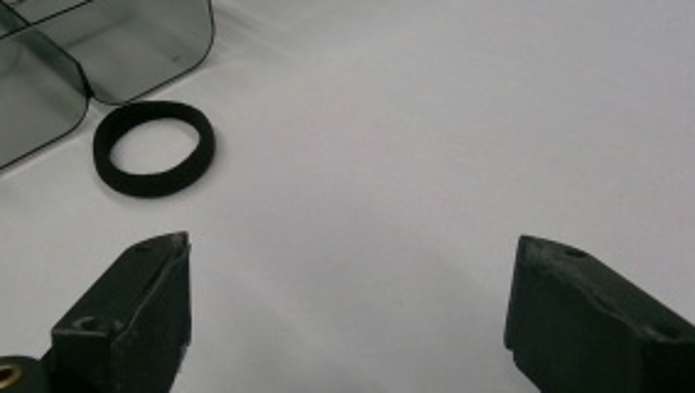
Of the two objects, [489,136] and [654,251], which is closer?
[654,251]

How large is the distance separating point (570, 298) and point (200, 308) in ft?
0.330

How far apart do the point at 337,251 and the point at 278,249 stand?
0.059ft

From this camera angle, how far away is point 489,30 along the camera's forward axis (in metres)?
0.252

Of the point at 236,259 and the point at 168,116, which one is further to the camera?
the point at 168,116

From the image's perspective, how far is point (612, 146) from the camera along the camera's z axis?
19.8 centimetres

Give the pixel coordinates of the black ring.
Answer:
(153, 148)

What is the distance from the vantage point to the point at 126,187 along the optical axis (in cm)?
17.4

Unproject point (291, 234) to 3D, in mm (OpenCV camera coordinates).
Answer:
(-18, 12, 166)

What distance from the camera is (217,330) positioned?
142mm

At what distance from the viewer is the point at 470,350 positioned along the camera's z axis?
0.141m

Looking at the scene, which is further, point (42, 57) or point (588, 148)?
point (588, 148)

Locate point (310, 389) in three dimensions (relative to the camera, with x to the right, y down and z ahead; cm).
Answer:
(-0.9, 4.9, 13.1)

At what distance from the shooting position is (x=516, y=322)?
9.6 centimetres

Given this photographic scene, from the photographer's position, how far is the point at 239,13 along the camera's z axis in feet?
0.859

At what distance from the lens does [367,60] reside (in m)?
0.233

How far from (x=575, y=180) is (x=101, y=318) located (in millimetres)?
162
